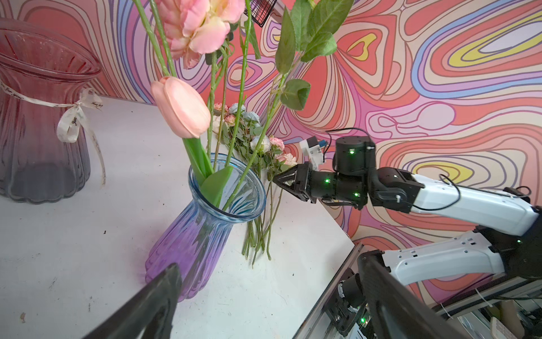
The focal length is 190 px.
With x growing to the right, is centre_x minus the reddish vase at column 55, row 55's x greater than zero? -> yes
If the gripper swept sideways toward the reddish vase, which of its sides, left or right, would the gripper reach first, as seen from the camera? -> right
